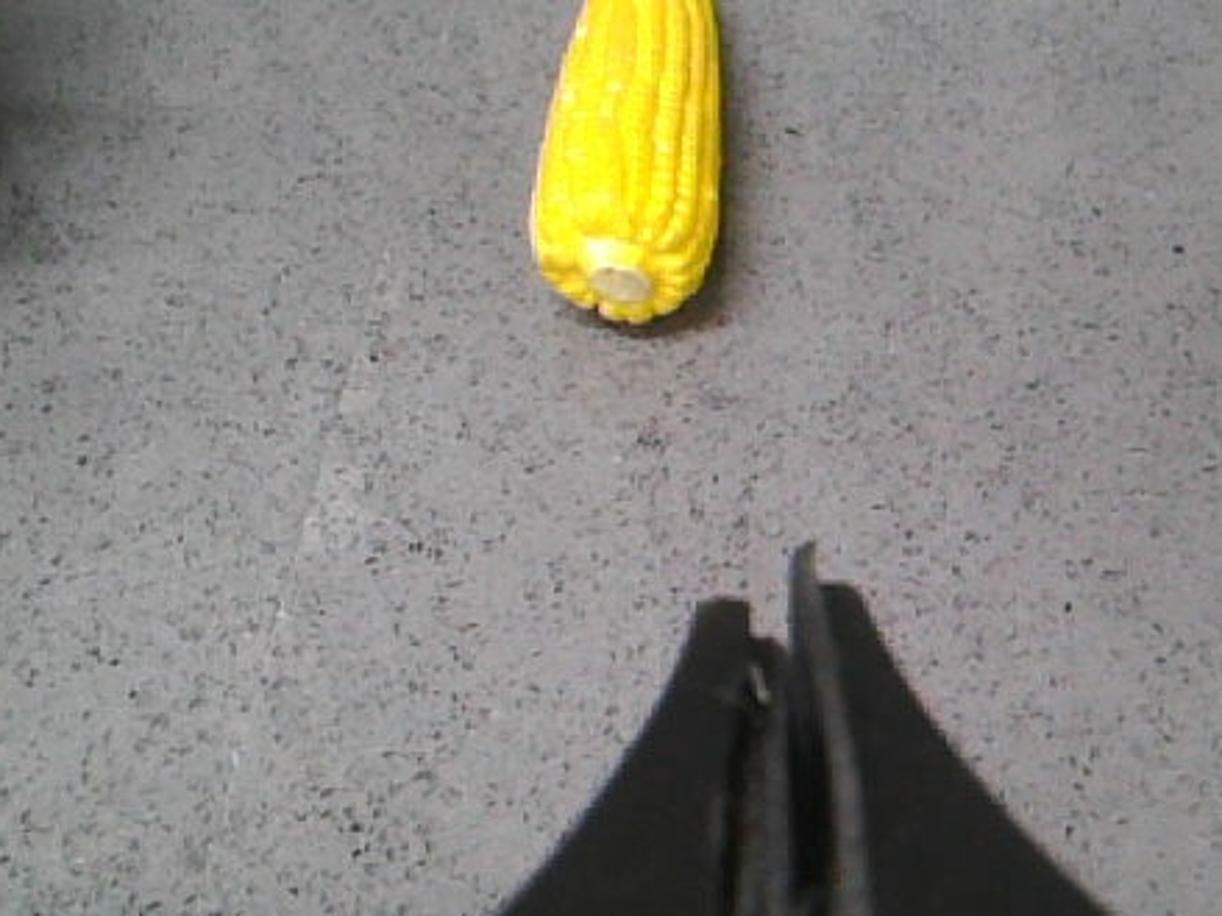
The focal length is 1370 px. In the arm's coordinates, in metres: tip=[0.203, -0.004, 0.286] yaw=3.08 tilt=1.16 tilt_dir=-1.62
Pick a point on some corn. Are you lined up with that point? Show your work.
Corn: at (633, 140)
Where the gripper would land if lowered vertically: below the picture
Offset right in the picture ≈ -0.043 m
Offset up in the picture ≈ 0.242 m
Picture right, in the arm's axes = (cos(yaw), sin(yaw)) = (cos(3.08), sin(3.08)) = (-0.998, 0.062)
Picture up, in the arm's axes = (-sin(yaw), cos(yaw)) = (-0.062, -0.998)
Move = offset right × picture right + offset up × picture up = -0.043 × (-0.998, 0.062) + 0.242 × (-0.062, -0.998) = (0.028, -0.244) m
Target = tip + move = (0.203, -0.004) + (0.028, -0.244) = (0.231, -0.248) m
Distance to move = √(0.028² + (-0.244)²) = 0.246 m
Lined up (within 0.02 m)? 0.246 ≥ 0.02, so no
